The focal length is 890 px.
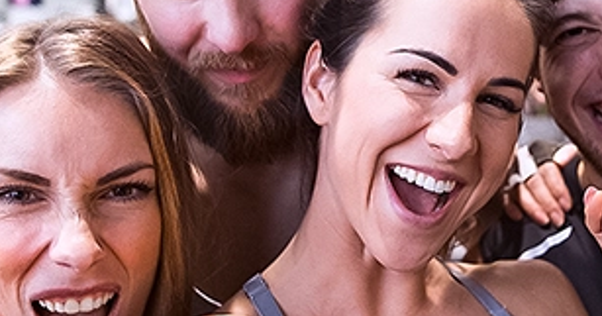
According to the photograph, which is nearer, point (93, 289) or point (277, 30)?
point (93, 289)

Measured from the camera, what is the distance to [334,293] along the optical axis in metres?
1.54

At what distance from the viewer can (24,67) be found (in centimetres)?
159

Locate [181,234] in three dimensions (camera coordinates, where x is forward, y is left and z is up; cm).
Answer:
(165, 21, -13)

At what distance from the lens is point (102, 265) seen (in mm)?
1534

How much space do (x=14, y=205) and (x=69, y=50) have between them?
0.93 feet

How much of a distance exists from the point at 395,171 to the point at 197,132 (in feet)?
2.43

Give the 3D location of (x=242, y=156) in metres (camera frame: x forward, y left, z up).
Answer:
(2.04, 0.13, 0.01)

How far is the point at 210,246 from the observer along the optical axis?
79.9 inches

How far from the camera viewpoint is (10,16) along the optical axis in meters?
9.84

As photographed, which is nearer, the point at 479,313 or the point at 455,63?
the point at 455,63

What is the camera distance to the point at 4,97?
5.16 feet

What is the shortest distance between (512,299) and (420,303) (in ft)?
0.61

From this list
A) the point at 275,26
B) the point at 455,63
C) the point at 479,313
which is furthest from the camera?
the point at 275,26

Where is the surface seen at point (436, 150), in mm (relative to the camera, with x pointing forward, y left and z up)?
(1348, -207, 11)

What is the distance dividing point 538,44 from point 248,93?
2.22 ft

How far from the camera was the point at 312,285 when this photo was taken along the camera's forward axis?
1.54 metres

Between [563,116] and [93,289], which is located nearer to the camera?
[93,289]

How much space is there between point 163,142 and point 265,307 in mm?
354

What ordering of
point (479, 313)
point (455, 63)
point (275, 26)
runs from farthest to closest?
point (275, 26), point (479, 313), point (455, 63)

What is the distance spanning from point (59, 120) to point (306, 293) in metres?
0.50

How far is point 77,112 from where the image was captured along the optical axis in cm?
154

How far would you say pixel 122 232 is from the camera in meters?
1.56
